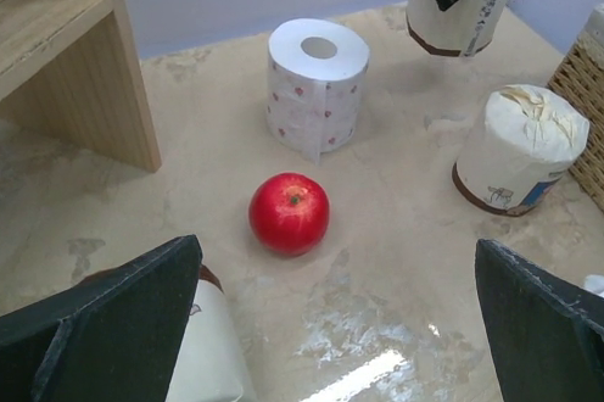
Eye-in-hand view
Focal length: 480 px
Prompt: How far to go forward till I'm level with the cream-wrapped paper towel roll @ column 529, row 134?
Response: about 26.2 cm

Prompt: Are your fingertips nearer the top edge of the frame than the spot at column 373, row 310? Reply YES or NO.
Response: YES

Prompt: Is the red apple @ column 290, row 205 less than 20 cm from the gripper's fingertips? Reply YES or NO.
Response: NO

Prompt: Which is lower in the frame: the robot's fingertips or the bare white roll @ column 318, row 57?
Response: the robot's fingertips

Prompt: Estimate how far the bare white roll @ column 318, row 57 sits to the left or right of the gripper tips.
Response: left: 3.7 cm

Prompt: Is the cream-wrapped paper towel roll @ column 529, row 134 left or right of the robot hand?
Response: right

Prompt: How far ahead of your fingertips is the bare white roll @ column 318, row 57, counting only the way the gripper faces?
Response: about 36.2 cm

